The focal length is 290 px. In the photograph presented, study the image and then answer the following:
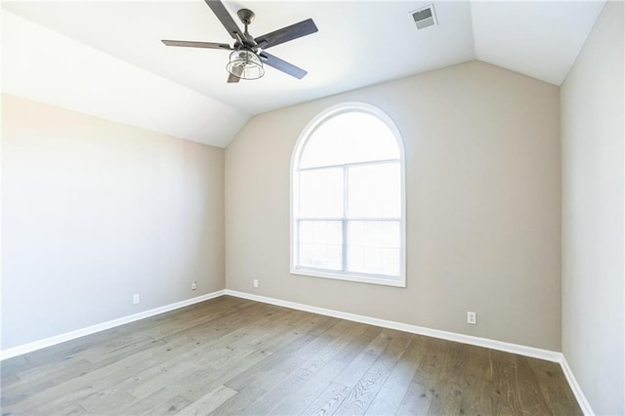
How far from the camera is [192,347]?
10.2 ft

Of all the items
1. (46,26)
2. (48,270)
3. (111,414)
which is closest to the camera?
(111,414)

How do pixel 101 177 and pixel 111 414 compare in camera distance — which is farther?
pixel 101 177

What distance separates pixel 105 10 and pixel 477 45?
10.7 ft

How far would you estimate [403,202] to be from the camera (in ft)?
11.5

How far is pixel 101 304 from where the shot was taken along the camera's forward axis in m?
3.62

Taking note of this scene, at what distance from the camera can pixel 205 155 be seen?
4.96 m

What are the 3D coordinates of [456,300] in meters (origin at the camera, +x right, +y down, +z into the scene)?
(1.59, 1.02, 3.20)

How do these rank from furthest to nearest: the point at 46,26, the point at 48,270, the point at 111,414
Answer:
1. the point at 48,270
2. the point at 46,26
3. the point at 111,414

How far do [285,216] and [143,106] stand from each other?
2.41 meters

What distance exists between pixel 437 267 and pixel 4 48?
4742mm

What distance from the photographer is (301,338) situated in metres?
3.33

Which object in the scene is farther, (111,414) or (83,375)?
(83,375)

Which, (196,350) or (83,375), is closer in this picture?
(83,375)

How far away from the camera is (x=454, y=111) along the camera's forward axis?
10.6 feet

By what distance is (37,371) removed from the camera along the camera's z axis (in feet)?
8.61

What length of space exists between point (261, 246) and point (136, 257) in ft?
5.79

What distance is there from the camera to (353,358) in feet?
9.36

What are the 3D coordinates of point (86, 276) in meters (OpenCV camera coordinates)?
(-2.73, 0.83, 3.51)

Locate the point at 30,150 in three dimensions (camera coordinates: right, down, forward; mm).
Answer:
(-3004, -609, 3098)

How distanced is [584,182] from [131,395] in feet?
12.4

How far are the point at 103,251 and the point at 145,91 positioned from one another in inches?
81.9

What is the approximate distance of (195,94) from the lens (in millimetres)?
4004
